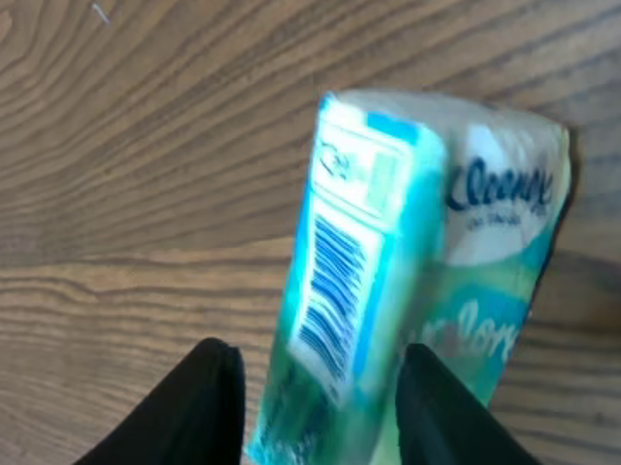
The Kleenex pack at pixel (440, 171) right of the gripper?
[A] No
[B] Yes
[B]
